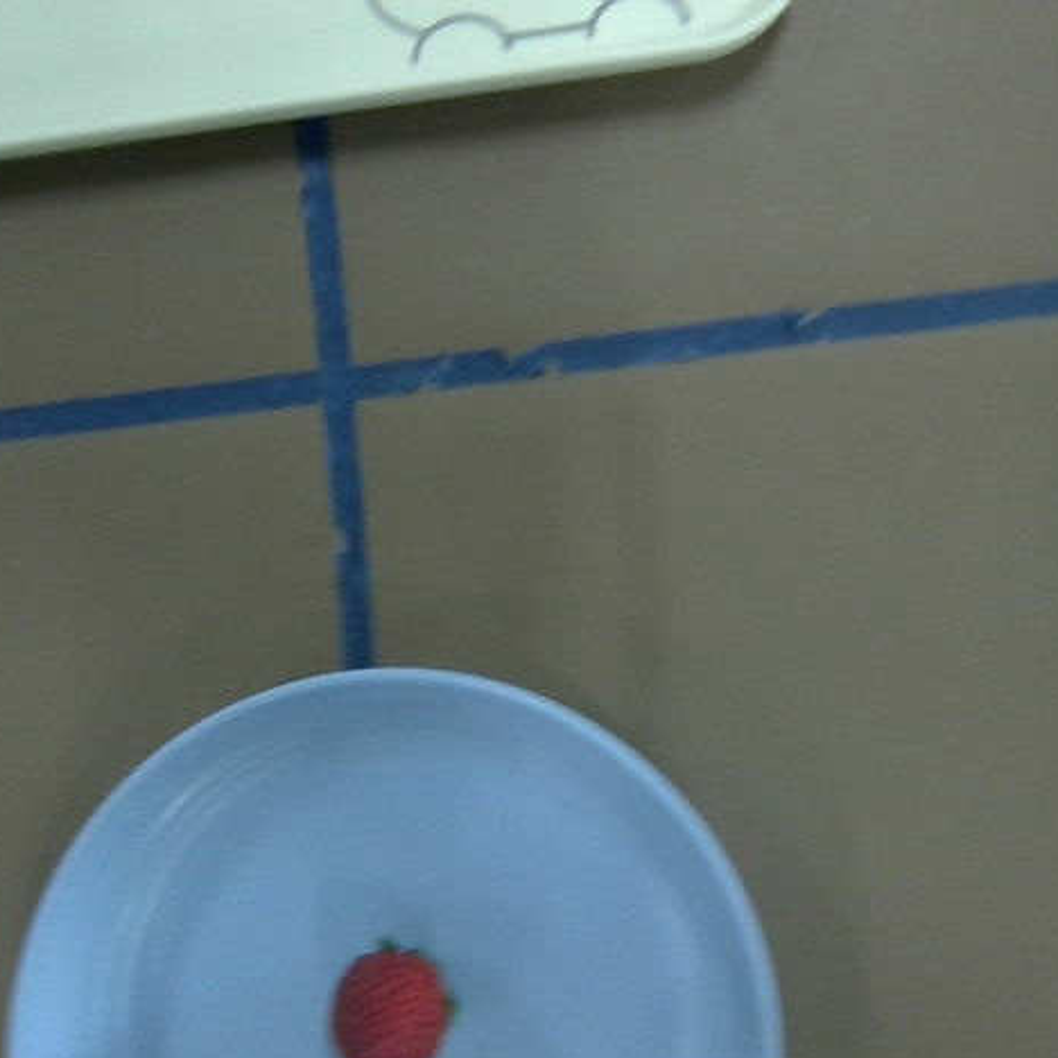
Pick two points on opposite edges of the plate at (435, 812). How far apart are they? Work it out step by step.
Actual span ~ 18.1 cm
Opposite edges: (53, 877), (735, 877)
Span in the image = 735 - 53 = 682 px
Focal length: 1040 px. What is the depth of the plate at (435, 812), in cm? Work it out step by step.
Depth = focal length * actual span / span in the image = 1040 * 18.1 / 682 = 27.6 cm
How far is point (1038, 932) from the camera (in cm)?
28.4
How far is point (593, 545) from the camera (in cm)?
29.4
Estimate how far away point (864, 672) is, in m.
0.288
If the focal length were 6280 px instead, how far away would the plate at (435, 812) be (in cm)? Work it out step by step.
Depth = focal length * actual span / span in the image = 6280 * 18.1 / 682 = 166.7 cm
